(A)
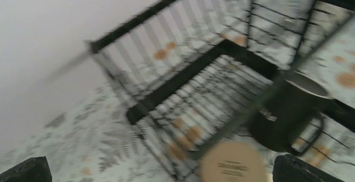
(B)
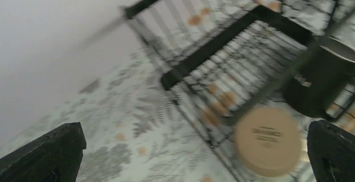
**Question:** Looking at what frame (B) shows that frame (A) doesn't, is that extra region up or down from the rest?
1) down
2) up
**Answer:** 1

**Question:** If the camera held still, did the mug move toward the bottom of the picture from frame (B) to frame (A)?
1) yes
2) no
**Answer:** 1

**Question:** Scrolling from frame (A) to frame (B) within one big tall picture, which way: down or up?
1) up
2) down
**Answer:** 2

